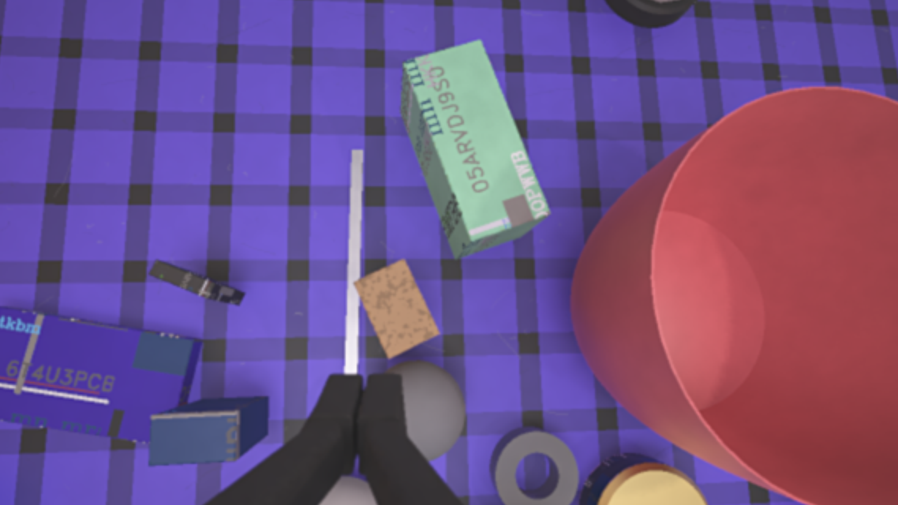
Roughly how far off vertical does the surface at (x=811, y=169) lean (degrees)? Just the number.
6
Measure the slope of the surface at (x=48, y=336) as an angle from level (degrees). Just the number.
0
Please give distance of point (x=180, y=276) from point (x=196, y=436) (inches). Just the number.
3.7
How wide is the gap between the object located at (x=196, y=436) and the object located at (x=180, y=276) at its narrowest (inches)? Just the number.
2.6
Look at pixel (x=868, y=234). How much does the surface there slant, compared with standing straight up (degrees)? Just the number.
7
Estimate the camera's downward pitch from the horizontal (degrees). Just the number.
76
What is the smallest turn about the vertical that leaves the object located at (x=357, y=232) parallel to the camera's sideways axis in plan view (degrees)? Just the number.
90
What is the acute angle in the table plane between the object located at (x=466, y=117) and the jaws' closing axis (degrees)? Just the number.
70
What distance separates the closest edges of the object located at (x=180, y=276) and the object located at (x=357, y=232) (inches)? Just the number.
3.0
